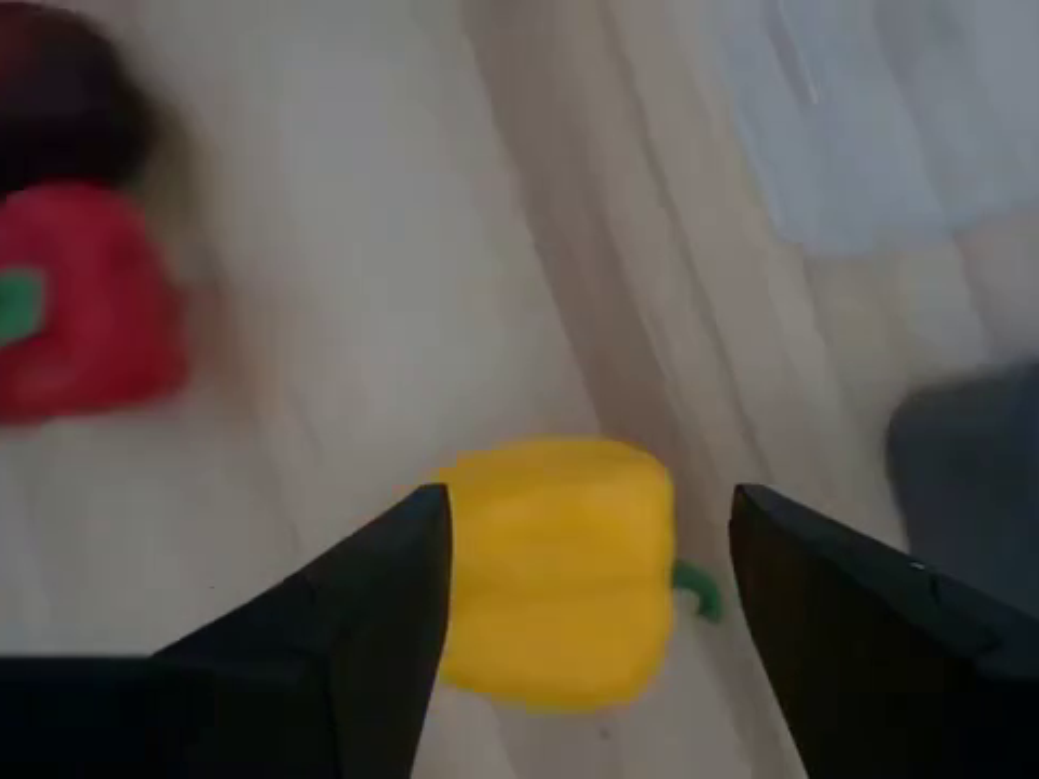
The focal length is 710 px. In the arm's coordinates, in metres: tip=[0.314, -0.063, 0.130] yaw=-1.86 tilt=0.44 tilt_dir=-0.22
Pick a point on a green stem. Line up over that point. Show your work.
Green stem: pixel (691, 581)
Going straight down, the gripper lands at: (585, 488)
Gap right in the picture ≈ 0.039 m
Gap up in the picture ≈ -0.037 m
Picture right, in the arm's axes = (cos(yaw), sin(yaw)) = (cos(-1.86), sin(-1.86)) = (-0.285, -0.958)
Picture up, in the arm's axes = (-sin(yaw), cos(yaw)) = (0.958, -0.285)
Move = gap right · picture right + gap up · picture up = 0.039 · (-0.285, -0.958) + (-0.037) · (0.958, -0.285) = (-0.047, -0.027) m
Target = tip + move = (0.314, -0.063) + (-0.047, -0.027) = (0.267, -0.090) m
Distance to move = √((-0.047)² + (-0.027)²) = 0.054 m
Lined up before moving (within 0.02 m)? 0.054 ≥ 0.02, so no
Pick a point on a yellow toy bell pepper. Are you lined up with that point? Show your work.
Yellow toy bell pepper: pixel (561, 505)
Going straight down, the gripper lands at: (585, 488)
Gap right in the picture ≈ -0.006 m
Gap up in the picture ≈ -0.005 m
Picture right, in the arm's axes = (cos(yaw), sin(yaw)) = (cos(-1.86), sin(-1.86)) = (-0.285, -0.958)
Picture up, in the arm's axes = (-sin(yaw), cos(yaw)) = (0.958, -0.285)
Move = gap right · picture right + gap up · picture up = -0.006 · (-0.285, -0.958) + (-0.005) · (0.958, -0.285) = (-0.003, 0.007) m
Target = tip + move = (0.314, -0.063) + (-0.003, 0.007) = (0.311, -0.056) m
Distance to move = √((-0.003)² + 0.007²) = 0.008 m
Lined up (within 0.02 m)? 0.008 < 0.02, so yes
